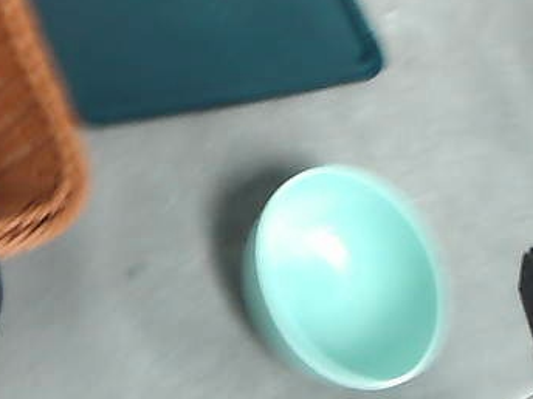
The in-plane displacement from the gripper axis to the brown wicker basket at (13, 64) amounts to 122 mm to the left and 31 mm down.
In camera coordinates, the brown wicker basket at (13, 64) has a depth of 340 mm.
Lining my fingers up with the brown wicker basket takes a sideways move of 122 mm to the left.
